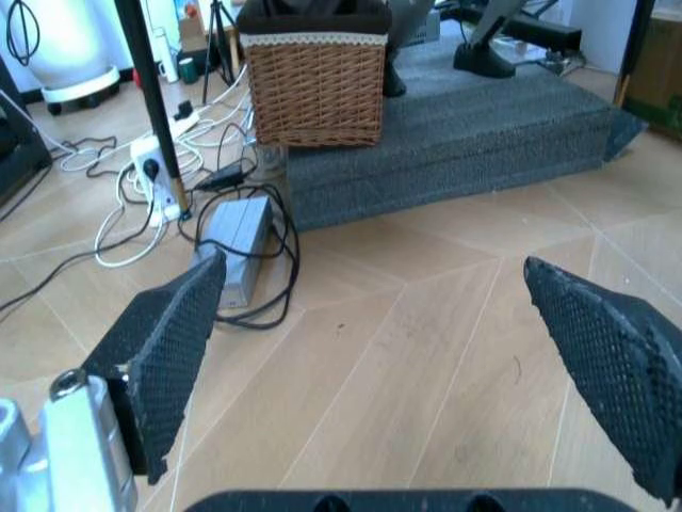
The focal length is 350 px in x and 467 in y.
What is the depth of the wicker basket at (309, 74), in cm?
75.4
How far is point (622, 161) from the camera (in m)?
0.857
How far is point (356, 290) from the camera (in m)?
0.678
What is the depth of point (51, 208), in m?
1.120
